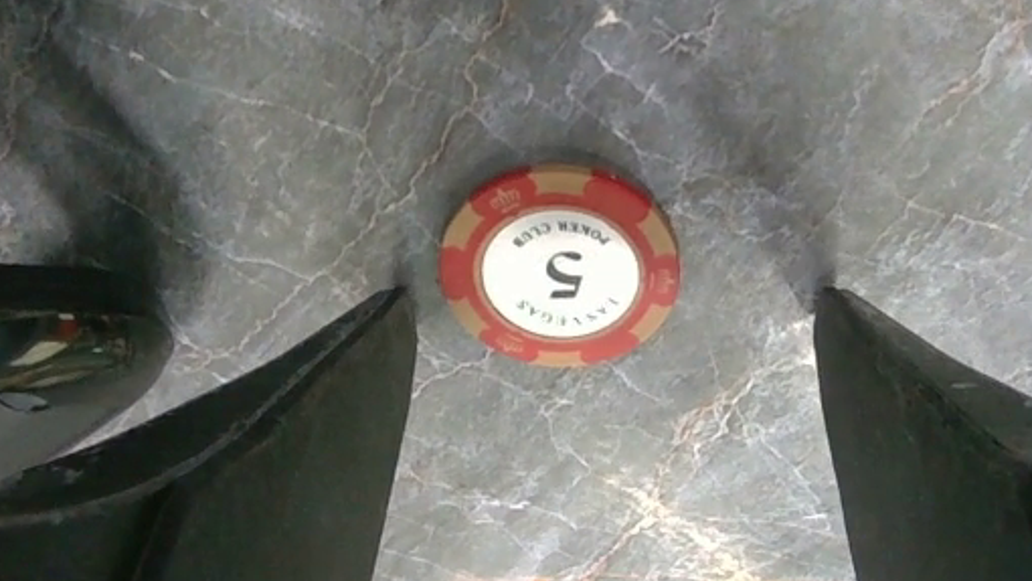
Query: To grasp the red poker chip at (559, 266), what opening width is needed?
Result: about 3.9 centimeters
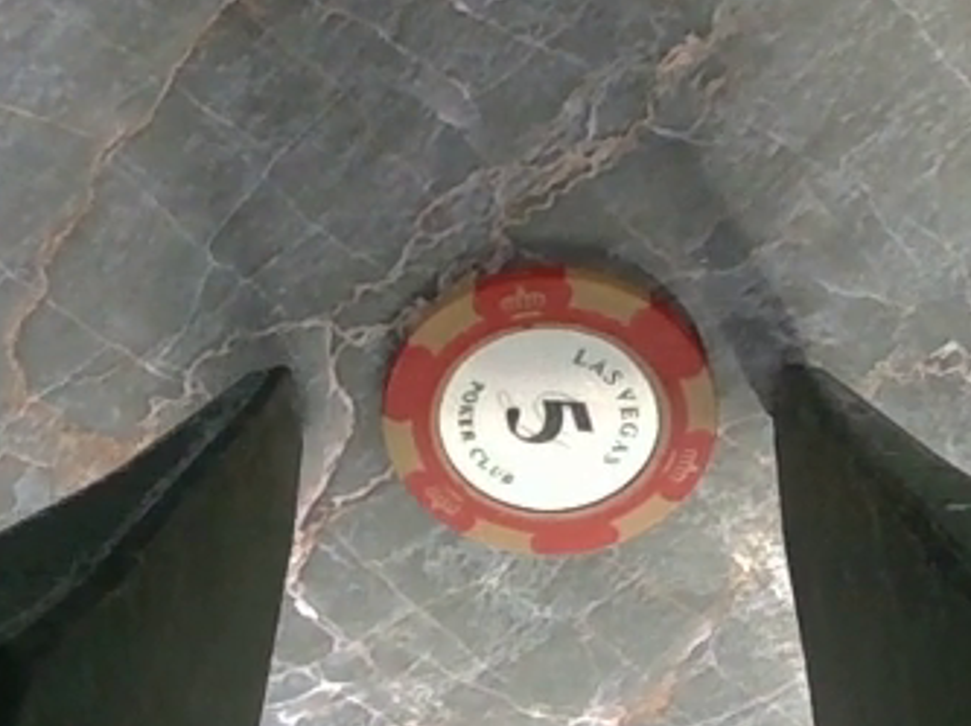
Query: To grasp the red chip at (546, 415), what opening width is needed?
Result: about 3.9 centimeters
